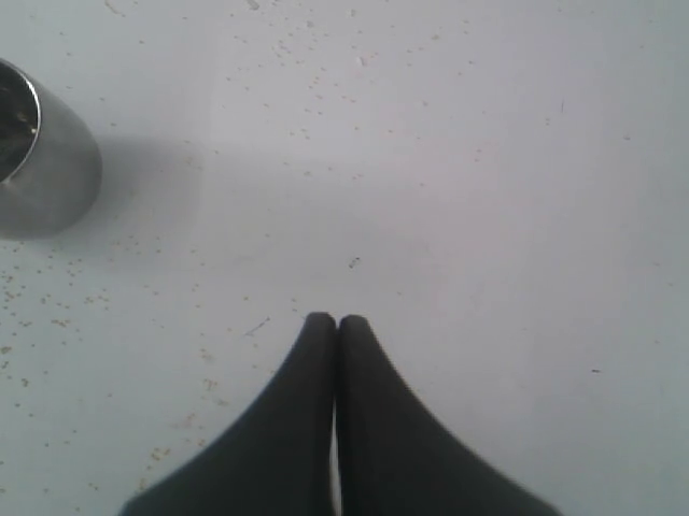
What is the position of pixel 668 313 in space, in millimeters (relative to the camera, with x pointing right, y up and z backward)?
(189, -45, -312)

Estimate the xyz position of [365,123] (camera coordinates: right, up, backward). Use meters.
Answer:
(0.014, 0.073, -0.339)

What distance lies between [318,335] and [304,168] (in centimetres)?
23.0

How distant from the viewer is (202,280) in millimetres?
306

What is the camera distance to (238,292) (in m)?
0.305

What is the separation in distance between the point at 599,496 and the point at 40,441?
0.294 metres

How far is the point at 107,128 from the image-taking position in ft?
1.080

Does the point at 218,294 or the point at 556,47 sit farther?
the point at 556,47

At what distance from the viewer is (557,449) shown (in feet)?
0.947

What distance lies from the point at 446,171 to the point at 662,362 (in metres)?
0.165

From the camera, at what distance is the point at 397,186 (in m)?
0.327

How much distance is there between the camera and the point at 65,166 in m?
0.266

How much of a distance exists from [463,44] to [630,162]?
0.432ft

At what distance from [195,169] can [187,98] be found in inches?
1.93

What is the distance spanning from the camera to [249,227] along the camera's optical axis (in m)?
0.316

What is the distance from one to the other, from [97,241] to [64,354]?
65 millimetres

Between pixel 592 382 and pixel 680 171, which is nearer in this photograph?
pixel 592 382

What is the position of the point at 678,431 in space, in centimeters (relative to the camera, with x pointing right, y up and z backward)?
(18.4, -10.7, -29.4)

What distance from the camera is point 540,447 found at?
28.9 cm

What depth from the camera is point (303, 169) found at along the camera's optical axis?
328mm

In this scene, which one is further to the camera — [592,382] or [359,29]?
[359,29]
